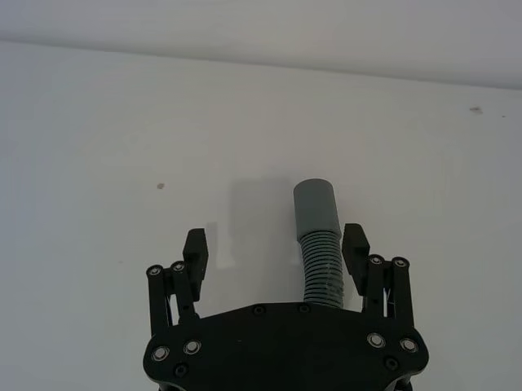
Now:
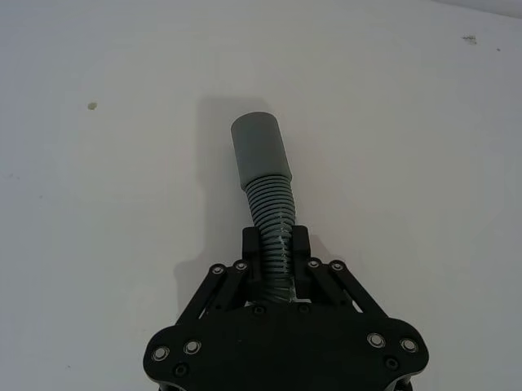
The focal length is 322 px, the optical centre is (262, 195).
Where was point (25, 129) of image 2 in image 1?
[107, 209]
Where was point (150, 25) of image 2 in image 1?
[204, 123]
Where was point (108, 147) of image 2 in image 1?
[173, 220]
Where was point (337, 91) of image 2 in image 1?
[361, 163]
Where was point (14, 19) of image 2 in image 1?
[101, 127]
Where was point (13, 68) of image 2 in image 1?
[99, 164]
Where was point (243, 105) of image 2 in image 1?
[283, 180]
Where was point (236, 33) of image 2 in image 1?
[273, 124]
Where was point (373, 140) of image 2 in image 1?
[397, 202]
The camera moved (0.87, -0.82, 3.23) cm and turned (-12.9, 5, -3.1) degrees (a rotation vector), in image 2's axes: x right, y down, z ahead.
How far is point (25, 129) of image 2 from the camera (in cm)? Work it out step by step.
Same point in image 1: (107, 209)
Lens distortion: small
With the camera's turn undone = (107, 209) rotated by (12.9, -5, 3.1) degrees = (69, 125)
Shift in x = 69 − 25 = 44 px
Pixels from centre = 69 − 262 = -193 px
Depth = (focal length × move right − pixels from centre × move ahead) ÷ shift = (322 × 0.87 − (-193) × 3.23) ÷ 44 = (280.14 − (-623.39)) ÷ 44 = 903.53 ÷ 44 = 20.5 cm
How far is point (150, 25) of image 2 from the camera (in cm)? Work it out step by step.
Same point in image 1: (204, 123)
Lens distortion: small
With the camera's turn undone = (204, 123) rotated by (12.9, -5, 3.1) degrees = (175, 35)
Shift in x = 175 − 150 = 25 px
Pixels from centre = 175 − 262 = -87 px
Depth = (focal length × move right − pixels from centre × move ahead) ÷ shift = (322 × 0.87 − (-87) × 3.23) ÷ 25 = (280.14 − (-281.01)) ÷ 25 = 561.15 ÷ 25 = 22.4 cm
